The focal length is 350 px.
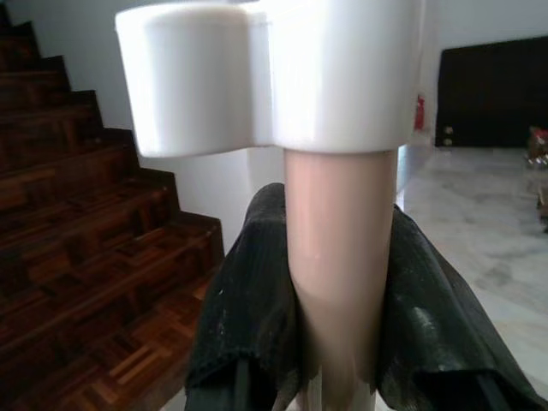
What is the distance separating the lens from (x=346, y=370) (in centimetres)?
6.3

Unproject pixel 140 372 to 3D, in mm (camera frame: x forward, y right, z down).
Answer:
(910, -351, 448)

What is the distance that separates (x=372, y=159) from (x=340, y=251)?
0.051ft

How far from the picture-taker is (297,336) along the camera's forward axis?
0.203 ft

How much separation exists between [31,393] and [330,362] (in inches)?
43.98

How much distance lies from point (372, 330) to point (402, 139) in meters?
0.03

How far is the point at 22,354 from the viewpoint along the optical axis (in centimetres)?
85.2

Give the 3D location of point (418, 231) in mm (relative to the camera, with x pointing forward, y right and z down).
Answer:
(72, 30, 6)

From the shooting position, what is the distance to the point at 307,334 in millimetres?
62

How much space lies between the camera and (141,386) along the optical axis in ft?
2.88

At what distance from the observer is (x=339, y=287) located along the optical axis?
0.188 ft

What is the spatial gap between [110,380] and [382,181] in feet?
3.46

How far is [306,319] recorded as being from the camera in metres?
0.06

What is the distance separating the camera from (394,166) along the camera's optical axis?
0.188 feet

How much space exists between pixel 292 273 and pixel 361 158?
2.3 cm

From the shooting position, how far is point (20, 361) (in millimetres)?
853

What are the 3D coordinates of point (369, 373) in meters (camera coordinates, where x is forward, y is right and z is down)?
(0.065, 0.018, 0.032)
